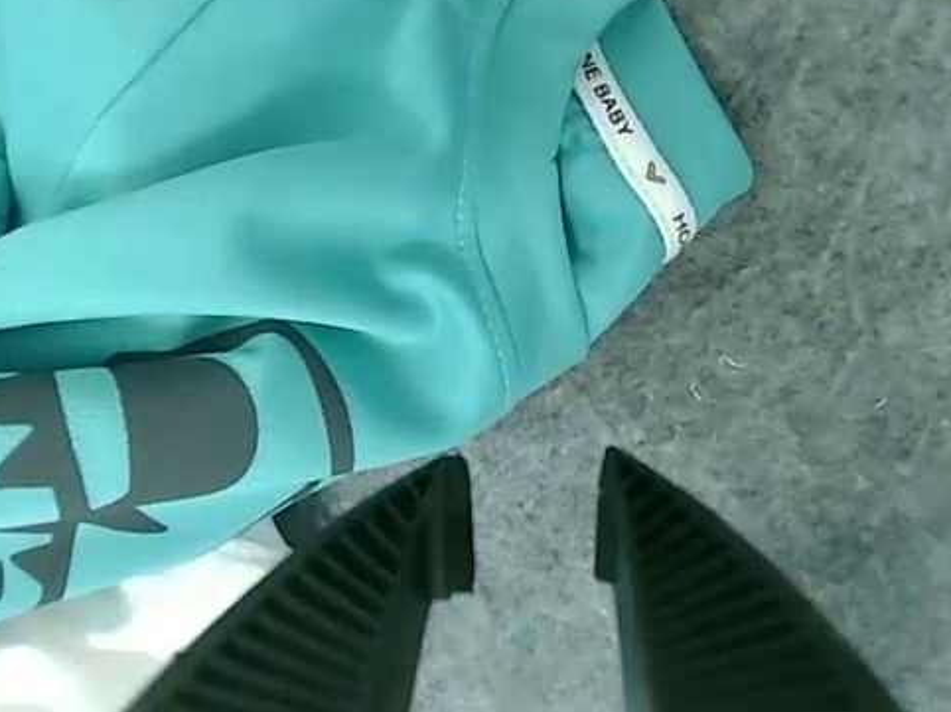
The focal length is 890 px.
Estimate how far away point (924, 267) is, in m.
0.21
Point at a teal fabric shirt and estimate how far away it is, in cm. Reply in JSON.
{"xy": [271, 196], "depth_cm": 16.8}
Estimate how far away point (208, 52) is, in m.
0.18
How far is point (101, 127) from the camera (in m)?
0.18
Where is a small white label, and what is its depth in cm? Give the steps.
Pixel: (642, 166)
Edges: (586, 57), (684, 244)
Size in pixels = √((684 − 586)² + (244 − 57)²) = 211 px
Physical size ≈ 4.3 cm
Depth = focal length × physical size / size in pixels = 890 × 4.3 / 211 = 18.1 cm
